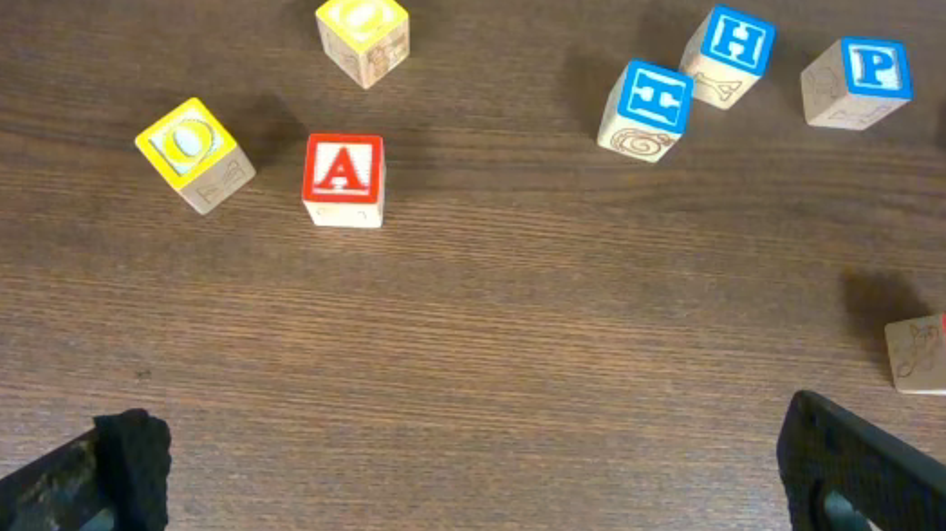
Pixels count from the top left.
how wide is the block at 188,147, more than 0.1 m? No.
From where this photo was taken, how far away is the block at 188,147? Measured from the camera, the block at 188,147 is 0.235 m away.
